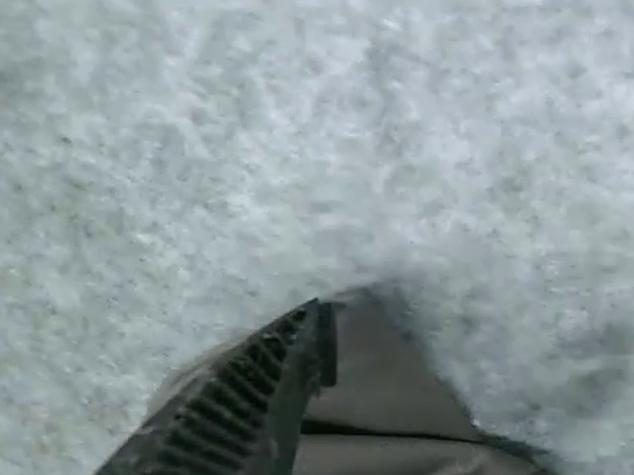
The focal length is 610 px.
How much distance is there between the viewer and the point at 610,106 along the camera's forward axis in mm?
116

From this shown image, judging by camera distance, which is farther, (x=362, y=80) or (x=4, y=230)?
(x=4, y=230)

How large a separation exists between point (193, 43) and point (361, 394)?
88 millimetres

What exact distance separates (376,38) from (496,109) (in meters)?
0.027

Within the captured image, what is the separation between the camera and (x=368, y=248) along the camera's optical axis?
13.5 cm

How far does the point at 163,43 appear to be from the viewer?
0.397ft

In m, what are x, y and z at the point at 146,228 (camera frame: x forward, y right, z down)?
(0.140, -0.038, -0.002)

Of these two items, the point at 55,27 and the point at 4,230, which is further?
the point at 4,230

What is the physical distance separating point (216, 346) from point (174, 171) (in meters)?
0.046

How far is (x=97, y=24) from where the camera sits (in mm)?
121

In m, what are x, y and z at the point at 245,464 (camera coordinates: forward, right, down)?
(0.091, -0.011, 0.034)

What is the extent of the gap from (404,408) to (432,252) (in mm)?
43

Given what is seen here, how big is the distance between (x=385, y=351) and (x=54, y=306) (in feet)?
0.270

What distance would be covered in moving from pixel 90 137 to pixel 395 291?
0.241 ft

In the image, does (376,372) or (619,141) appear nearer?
(619,141)

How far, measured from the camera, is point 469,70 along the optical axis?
0.116m

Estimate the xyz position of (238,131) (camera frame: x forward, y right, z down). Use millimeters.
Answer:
(127, -16, -22)

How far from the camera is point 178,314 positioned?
5.92 inches

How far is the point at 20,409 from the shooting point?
0.569 feet

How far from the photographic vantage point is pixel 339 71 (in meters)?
0.119

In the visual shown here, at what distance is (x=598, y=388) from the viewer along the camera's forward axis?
143 millimetres
